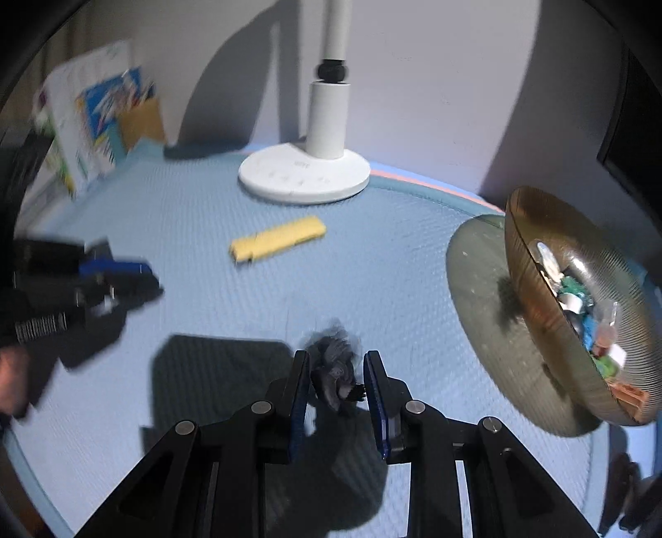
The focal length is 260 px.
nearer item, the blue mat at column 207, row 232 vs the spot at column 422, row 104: The blue mat at column 207, row 232.
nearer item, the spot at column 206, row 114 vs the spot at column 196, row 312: The spot at column 196, row 312.
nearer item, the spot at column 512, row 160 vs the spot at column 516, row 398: The spot at column 516, row 398.
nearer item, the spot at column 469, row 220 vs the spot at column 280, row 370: The spot at column 280, row 370.
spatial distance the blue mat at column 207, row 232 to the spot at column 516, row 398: 27.9cm.
